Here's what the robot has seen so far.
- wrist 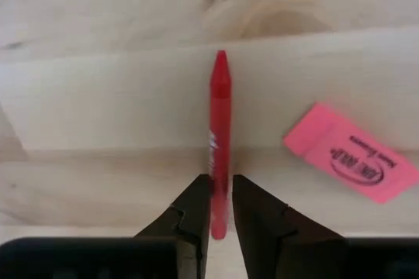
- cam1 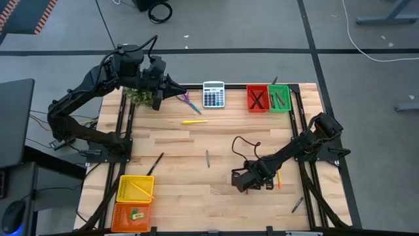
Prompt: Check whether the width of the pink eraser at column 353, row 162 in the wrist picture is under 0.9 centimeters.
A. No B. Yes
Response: A

